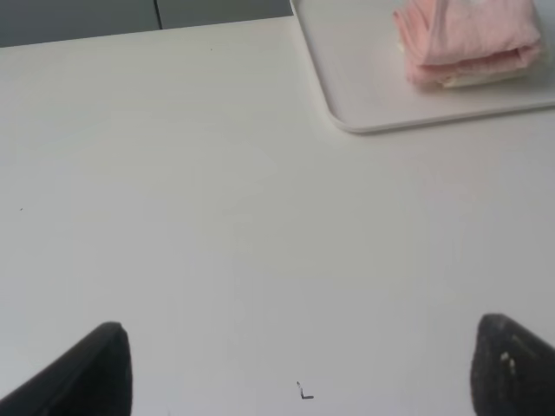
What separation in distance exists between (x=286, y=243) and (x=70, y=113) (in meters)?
0.272

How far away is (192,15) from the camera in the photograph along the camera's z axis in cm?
66.1

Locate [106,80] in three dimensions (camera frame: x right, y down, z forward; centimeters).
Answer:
(-18.6, -13.7, 57.8)

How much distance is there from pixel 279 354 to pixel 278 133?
0.230 meters

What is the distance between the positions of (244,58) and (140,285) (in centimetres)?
30.2

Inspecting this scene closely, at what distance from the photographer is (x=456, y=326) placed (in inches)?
15.49

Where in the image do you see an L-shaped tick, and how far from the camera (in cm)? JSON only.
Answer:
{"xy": [304, 397], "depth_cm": 36.2}

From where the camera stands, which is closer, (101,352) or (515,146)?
(101,352)

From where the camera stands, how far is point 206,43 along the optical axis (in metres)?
0.619

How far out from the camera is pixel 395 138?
1.704 ft

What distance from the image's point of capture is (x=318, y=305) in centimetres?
40.5

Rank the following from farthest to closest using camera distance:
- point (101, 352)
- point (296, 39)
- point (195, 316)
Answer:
point (296, 39)
point (195, 316)
point (101, 352)

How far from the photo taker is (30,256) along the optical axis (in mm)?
435

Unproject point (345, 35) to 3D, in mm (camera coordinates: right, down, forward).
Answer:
(80, -200, 622)

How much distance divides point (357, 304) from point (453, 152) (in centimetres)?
19.5

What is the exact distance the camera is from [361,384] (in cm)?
36.7

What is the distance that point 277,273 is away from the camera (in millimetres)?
424

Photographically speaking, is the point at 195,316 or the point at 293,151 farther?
the point at 293,151
